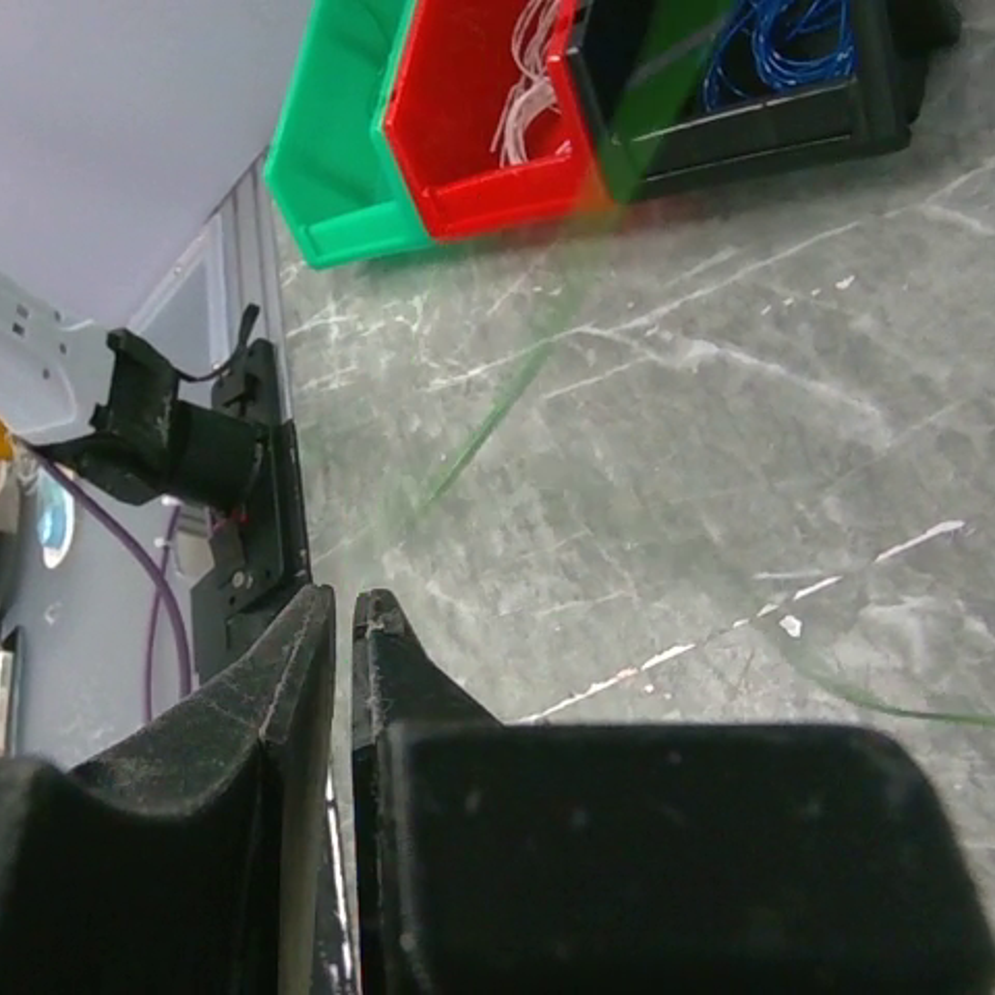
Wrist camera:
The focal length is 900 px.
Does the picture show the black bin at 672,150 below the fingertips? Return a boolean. False.
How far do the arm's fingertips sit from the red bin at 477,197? Looks like 347 mm.
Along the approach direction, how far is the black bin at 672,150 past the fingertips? 259 mm.
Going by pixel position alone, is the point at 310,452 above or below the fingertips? The point at 310,452 appears above the fingertips in the picture.
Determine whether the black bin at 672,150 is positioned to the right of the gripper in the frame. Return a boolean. true
